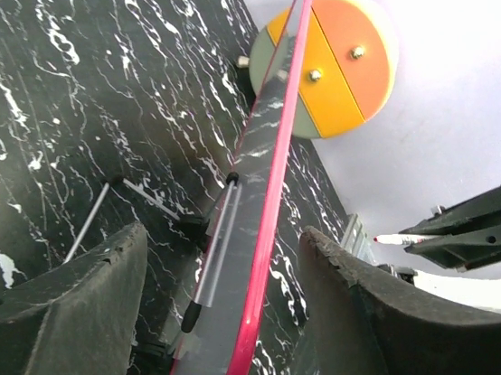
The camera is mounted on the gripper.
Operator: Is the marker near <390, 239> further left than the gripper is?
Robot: No
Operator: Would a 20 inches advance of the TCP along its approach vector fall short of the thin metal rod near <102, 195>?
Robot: No
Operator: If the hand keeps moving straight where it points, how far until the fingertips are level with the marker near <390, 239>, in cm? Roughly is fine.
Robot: Around 12 centimetres to go.
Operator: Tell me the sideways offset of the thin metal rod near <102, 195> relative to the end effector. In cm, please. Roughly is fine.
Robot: Close to 13 centimetres left.
